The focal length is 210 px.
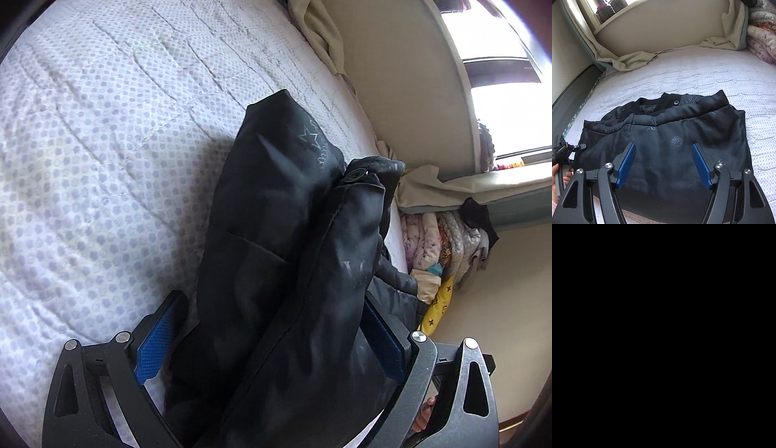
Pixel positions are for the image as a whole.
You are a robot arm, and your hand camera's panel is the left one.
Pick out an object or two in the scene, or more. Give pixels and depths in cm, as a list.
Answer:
- jacket (293,241): 9.4 cm
- dotted white mattress cover (104,138): 7.8 cm

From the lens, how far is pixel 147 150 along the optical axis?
0.10 metres

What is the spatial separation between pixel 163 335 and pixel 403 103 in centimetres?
98.3

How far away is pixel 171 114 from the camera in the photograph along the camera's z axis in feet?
0.37

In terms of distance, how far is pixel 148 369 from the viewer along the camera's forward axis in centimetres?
6.0

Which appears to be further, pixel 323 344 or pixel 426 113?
pixel 426 113

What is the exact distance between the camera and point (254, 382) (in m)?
0.07

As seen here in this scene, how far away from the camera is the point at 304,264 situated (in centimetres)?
9.1

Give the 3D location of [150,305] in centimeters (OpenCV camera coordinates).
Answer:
(-5.8, 3.6, 8.9)

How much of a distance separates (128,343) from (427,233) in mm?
1013

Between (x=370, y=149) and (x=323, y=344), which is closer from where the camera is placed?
(x=323, y=344)

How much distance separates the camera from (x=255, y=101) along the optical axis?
188 mm

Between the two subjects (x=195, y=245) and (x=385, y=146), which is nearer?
(x=195, y=245)

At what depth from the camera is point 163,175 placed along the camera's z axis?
106 mm

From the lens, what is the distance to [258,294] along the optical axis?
8.7cm

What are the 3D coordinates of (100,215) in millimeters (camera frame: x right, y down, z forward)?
(-80, -9, 76)

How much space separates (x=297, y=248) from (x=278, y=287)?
20 millimetres

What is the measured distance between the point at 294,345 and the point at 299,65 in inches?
16.99
